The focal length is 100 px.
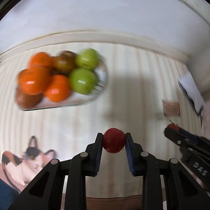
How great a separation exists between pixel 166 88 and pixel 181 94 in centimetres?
7.8

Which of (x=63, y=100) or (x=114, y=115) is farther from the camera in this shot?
(x=114, y=115)

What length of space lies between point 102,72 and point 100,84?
34 mm

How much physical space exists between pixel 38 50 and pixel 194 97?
63.4 centimetres

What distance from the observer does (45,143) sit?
204 mm

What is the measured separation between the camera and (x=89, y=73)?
205 millimetres

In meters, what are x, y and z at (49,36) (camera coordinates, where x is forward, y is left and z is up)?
(0.254, 0.207, 0.250)

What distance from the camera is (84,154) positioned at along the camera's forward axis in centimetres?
7.4

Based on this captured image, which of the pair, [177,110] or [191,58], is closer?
[177,110]

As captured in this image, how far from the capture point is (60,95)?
0.20 m

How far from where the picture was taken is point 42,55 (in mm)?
185

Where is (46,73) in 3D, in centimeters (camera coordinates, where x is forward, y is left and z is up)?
(16.6, 11.8, 6.4)

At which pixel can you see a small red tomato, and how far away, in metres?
(113, 140), 0.107 metres

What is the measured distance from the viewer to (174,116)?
255mm

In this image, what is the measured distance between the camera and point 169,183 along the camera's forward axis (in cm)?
4.3

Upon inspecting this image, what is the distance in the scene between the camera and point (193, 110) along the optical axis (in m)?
0.27

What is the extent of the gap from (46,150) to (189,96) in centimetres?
48.5

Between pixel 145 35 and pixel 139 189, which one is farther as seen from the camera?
pixel 145 35

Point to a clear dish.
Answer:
(101,83)
